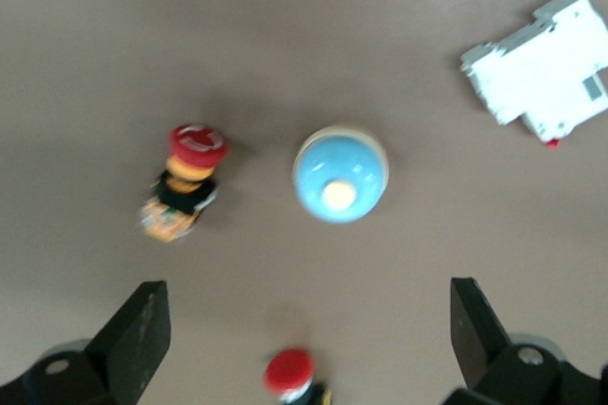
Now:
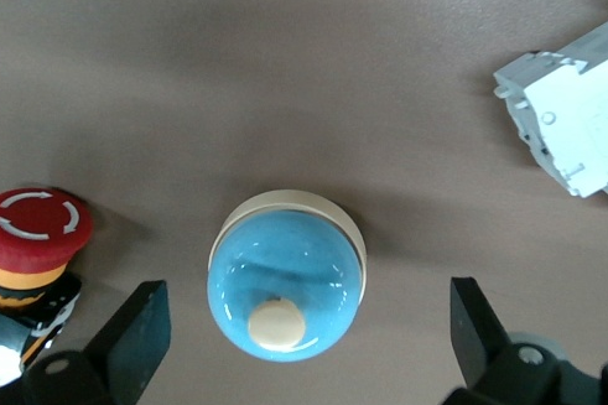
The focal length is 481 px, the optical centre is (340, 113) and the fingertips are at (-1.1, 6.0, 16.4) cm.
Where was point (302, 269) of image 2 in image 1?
[351, 166]
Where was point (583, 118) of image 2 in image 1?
[504, 80]
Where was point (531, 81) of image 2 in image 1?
[476, 59]
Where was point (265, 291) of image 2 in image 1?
[331, 178]
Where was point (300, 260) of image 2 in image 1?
[350, 162]
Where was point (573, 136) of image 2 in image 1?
[499, 90]
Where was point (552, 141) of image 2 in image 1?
[487, 93]
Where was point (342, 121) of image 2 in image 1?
[373, 85]
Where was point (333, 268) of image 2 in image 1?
[369, 167]
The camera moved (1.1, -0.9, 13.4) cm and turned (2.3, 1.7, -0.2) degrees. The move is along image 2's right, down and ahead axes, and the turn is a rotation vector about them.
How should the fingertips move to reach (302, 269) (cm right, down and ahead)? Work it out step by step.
Match in image 1: (351, 166)
Lens distortion: small
Without the rotation = (351, 166) rotated by (-2.3, -1.7, 0.2) degrees = (337, 186)
Disparity in y = 186 - 269 = -83 px
Pixels from centre = 186 - 113 = 73 px
Depth = (focal length × move down - pixels from centre × move ahead) / disparity = (481 × (-0.9) - 73 × 13.4) / (-83) = (-432.9 - 978.2) / (-83) = -1411.1 / (-83) = 17.0 cm
Right of the camera = (x - centre x) × depth / focal length = (302 - 340) × 17.0 / 481 = -1.3 cm
Down from the camera = (y - centre y) × depth / focal length = (269 - 113) × 17.0 / 481 = 5.5 cm
Offset = (right, down, depth) - fingertips = (-1.3, 5.5, 17.0) - (-1.1, 6.0, 16.4) = (-0.2, -0.5, 0.6) cm
Would the fingertips close on that exact spot? maybe
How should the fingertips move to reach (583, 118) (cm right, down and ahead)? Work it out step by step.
Match in image 1: (504, 80)
Lens distortion: small
Without the rotation = (504, 80) rotated by (-2.3, -1.7, 0.2) degrees = (488, 100)
Disparity in x = 488 - 583 = -95 px
Pixels from centre = 488 - 340 = 148 px
Depth = (focal length × move right - pixels from centre × move ahead) / disparity = (481 × 1.1 - 148 × 13.4) / (-95) = (529.1 - 1983.2) / (-95) = -1454.1 / (-95) = 15.3 cm
Right of the camera = (x - centre x) × depth / focal length = (583 - 340) × 15.3 / 481 = 7.7 cm
Down from the camera = (y - centre y) × depth / focal length = (118 - 113) × 15.3 / 481 = 0.2 cm
Offset = (right, down, depth) - fingertips = (7.7, 0.2, 15.3) - (-1.1, 6.0, 16.4) = (8.8, -5.8, -1.1) cm
Would the fingertips close on that exact spot? no
